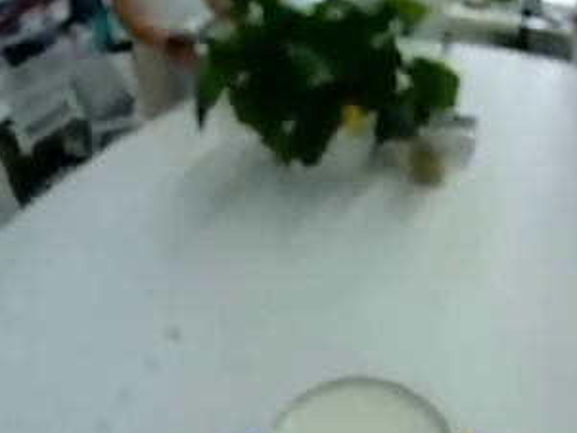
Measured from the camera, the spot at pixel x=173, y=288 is 488 mm away.
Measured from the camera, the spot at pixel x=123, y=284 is 509 mm away.
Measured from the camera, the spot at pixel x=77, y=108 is 2371 mm away.
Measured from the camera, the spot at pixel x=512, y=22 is 2483 mm away.
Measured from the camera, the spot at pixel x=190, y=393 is 359 mm away.
